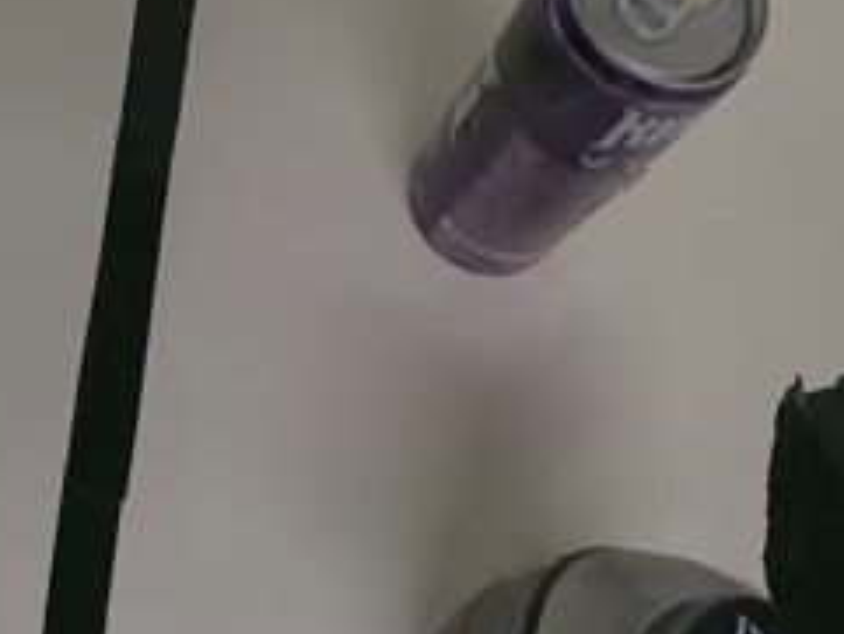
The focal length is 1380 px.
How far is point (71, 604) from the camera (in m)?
0.415
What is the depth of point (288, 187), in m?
0.467
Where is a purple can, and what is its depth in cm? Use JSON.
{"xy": [576, 92], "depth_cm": 34.9}
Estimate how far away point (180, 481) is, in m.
0.432
